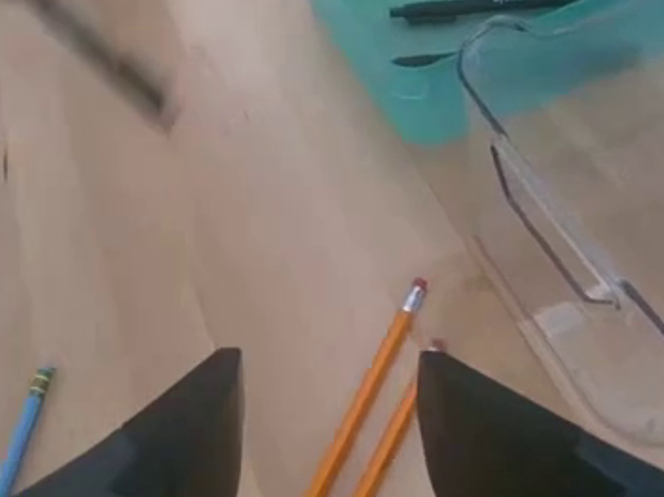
(1) Which gripper side, right or left, should face the light-blue pencil at <38, 389> for a sideways push, as the camera sees it?
Solution: Left.
(2) With the photo rotated by two full turns, is the light-blue pencil at <38, 389> to the left or right of the orange pencil at <384, 359>?
Solution: Left.
